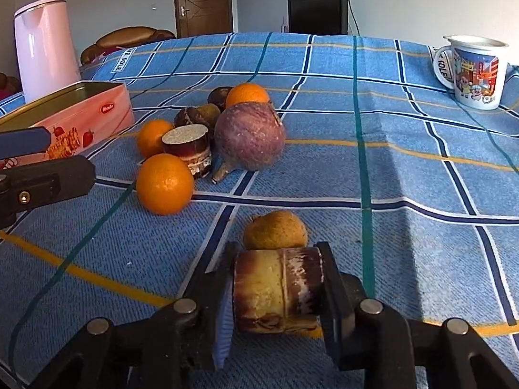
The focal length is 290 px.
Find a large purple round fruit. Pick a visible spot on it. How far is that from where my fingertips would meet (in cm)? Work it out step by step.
Where the fingertips would meet: pixel (276, 255), depth ≈ 12.9 cm
Large purple round fruit: pixel (251, 136), depth ≈ 18.0 cm
Ahead = object depth − fingertip depth = 18.0 − 12.9 = 5.1 cm
Right of the fingertips ≈ -1.5 cm
Down from the fingertips ≈ -6.1 cm
Distance = √(ahead² + right² + down²) = √(5.1² + (-1.5)² + (-6.1)²) = 8.1 cm
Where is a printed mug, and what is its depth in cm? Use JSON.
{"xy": [470, 65], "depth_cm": 31.2}
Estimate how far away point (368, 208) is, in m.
0.161
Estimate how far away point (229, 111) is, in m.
0.189
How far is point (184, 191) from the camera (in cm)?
16.1
